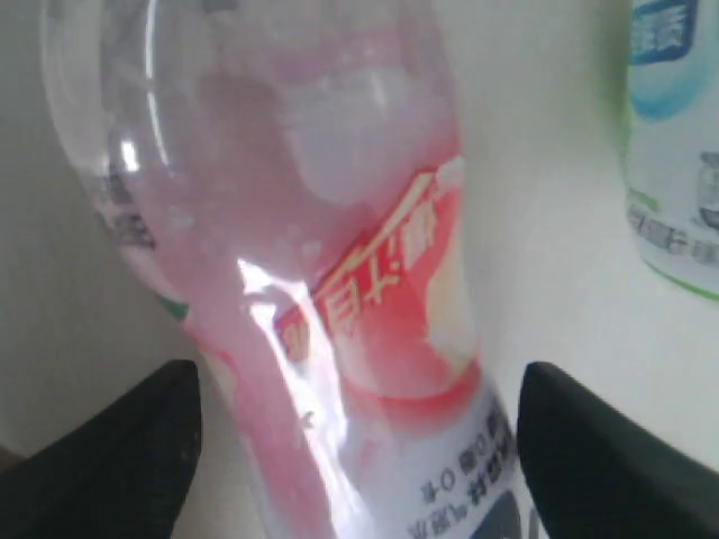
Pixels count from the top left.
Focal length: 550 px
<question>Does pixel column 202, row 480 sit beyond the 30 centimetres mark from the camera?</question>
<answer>no</answer>
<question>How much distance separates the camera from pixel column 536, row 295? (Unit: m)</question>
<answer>Approximately 0.163 metres.</answer>
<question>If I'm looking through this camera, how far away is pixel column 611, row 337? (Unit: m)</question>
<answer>0.171 metres.</answer>
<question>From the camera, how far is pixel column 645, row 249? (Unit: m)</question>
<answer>Approximately 0.120 metres.</answer>
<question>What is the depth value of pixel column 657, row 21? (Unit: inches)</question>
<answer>I'd estimate 3.9 inches.</answer>
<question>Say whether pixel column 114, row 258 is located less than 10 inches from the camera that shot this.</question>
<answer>yes</answer>
